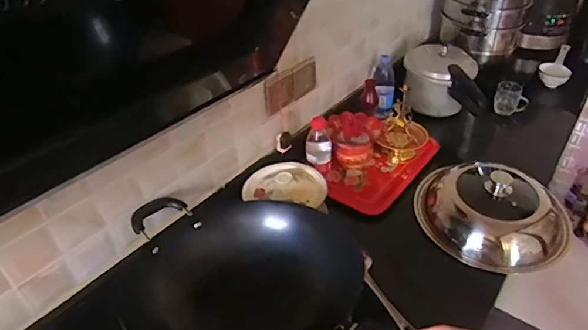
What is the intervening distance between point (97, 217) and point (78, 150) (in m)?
0.131

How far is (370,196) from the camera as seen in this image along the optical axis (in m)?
1.110

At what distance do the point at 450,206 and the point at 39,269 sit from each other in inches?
31.29

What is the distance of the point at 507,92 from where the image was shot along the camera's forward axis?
53.04 inches

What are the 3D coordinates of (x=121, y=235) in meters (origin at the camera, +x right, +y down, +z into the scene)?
(-0.295, 0.122, 0.823)

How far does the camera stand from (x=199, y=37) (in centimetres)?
110.5

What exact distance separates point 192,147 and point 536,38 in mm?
1377

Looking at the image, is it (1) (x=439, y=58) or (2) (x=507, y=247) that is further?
(1) (x=439, y=58)

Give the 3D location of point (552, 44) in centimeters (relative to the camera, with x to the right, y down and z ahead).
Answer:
(98.3, -45.9, 156.7)

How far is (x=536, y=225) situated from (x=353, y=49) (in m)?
0.661

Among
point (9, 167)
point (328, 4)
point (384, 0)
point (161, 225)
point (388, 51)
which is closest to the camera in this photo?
point (9, 167)

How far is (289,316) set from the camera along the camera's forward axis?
0.685m

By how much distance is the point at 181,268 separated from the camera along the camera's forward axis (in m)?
0.694

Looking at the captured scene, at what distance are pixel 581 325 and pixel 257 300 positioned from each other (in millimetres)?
1938

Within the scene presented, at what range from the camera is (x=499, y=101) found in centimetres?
137.6

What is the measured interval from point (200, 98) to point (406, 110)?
0.518 m

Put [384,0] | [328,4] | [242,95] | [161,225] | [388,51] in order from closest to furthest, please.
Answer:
[161,225] < [242,95] < [328,4] < [384,0] < [388,51]

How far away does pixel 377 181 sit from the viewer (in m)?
1.145

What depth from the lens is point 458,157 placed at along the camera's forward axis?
65.97 inches

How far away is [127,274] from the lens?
0.659 meters

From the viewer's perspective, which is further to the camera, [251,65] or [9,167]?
[251,65]

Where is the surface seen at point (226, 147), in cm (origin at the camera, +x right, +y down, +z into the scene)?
(-13.7, -3.7, 95.4)

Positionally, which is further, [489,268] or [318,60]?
[318,60]
